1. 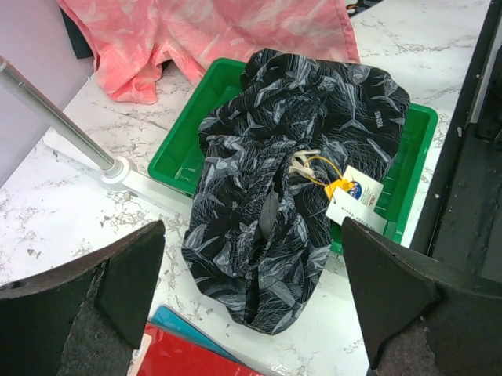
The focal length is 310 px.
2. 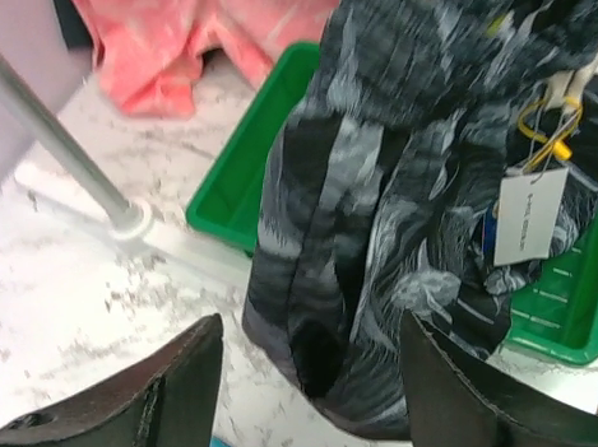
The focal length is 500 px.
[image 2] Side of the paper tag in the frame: right.
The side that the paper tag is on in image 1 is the right.
